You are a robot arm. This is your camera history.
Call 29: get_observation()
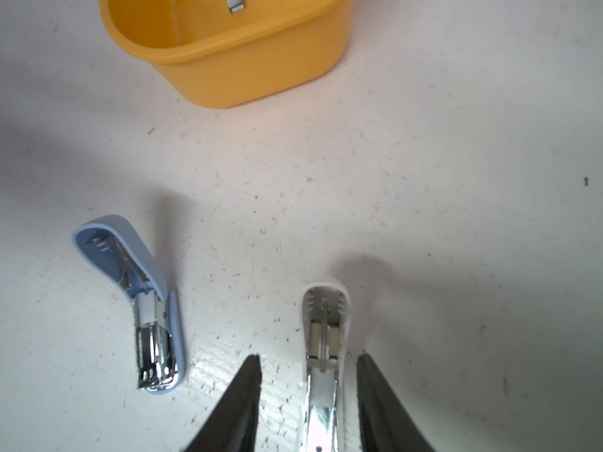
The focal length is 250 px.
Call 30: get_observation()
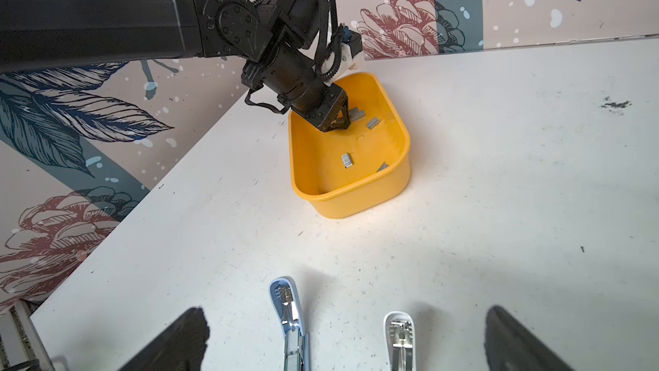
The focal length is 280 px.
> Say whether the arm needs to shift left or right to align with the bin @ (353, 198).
Right.
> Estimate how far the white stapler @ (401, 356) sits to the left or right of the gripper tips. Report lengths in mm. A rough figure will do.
Right by 50 millimeters.
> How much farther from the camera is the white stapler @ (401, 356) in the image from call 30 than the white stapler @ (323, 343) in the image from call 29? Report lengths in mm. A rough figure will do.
100 millimeters.
